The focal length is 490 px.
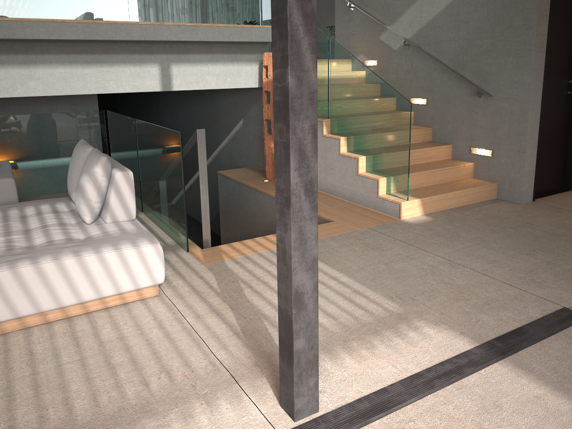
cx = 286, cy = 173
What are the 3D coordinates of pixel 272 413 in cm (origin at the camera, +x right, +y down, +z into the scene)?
(-6, 103, 212)

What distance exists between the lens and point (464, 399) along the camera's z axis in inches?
87.1

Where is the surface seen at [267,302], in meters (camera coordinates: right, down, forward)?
(-0.12, 0.82, 3.12)

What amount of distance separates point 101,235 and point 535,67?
4314 millimetres

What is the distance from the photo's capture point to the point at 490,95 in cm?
526

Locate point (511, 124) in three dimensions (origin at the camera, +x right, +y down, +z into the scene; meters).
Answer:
(2.37, -0.51, 5.19)

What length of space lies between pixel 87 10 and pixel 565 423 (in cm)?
538

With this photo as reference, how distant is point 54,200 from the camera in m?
4.13

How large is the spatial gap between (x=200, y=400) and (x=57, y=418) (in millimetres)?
605

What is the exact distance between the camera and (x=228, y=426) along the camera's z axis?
2046 mm

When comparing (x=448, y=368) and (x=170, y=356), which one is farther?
(x=170, y=356)

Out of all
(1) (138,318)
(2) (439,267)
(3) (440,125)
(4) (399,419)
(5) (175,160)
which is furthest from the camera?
(3) (440,125)

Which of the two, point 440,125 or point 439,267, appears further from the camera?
point 440,125

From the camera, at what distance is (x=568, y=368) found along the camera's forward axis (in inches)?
95.5

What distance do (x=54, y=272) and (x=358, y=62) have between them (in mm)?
3555

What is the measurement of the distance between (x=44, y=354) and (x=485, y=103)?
4789 millimetres

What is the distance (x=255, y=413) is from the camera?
2.12 metres

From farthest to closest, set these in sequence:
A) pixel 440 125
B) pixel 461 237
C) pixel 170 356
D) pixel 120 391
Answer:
1. pixel 440 125
2. pixel 461 237
3. pixel 170 356
4. pixel 120 391

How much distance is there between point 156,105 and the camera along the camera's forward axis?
1132 cm

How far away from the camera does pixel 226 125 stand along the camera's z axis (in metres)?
8.04

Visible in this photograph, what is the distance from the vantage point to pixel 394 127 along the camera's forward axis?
4795 mm

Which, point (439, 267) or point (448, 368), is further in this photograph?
point (439, 267)

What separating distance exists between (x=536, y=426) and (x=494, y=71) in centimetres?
406
